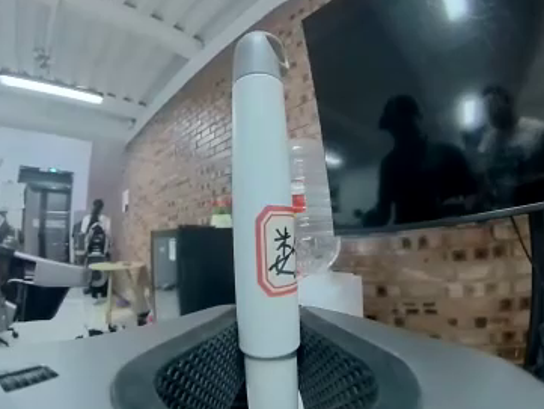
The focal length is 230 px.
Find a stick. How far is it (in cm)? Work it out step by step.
Location: (259, 178)
Opposite edges: (235, 277), (296, 275)
Size in pixels = sqrt((296 - 235)^2 + (277 - 275)^2) = 61 px
Real size: about 2.2 cm
Distance from the camera = focal length * real size / size in pixels = 230 * 2.2 / 61 = 8.3 cm
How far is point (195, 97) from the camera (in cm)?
197.2
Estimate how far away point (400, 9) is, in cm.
46.7
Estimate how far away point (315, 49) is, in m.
0.647
